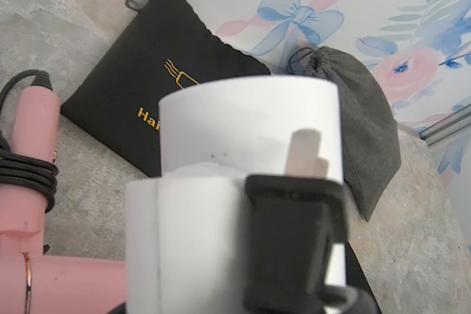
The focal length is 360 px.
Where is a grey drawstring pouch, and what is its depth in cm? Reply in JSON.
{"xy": [370, 145], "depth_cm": 49.3}
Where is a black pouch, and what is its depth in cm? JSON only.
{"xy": [165, 56], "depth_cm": 42.4}
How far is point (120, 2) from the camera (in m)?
0.438
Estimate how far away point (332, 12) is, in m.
0.531
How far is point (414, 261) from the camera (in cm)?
56.4
